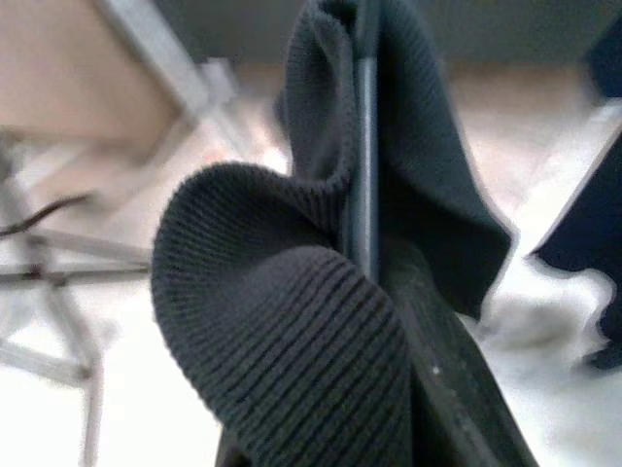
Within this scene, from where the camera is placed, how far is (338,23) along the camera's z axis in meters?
0.082

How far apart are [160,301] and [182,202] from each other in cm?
1.5

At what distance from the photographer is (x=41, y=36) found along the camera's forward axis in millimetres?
904

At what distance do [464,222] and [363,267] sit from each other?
4.8 centimetres

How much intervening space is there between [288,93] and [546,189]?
2.986 feet

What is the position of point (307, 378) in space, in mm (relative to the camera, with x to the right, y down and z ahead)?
(-1, 19, 52)

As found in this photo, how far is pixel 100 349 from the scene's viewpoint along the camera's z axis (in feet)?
2.599

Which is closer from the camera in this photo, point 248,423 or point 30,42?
point 248,423

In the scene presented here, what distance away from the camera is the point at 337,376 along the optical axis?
0.052 m

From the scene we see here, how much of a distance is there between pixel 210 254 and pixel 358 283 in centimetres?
2.4

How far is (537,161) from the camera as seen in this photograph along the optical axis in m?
0.906

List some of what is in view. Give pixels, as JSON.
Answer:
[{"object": "black hanger", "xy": [364, 146]}]

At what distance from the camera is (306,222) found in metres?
0.071

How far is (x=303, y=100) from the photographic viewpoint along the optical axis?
0.357 feet

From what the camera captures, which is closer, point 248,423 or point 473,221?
point 248,423

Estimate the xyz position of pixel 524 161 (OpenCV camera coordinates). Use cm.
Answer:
(47.6, -16.2, 90.9)

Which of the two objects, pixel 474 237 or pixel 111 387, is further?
pixel 111 387

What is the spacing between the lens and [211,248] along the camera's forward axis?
6.3 centimetres
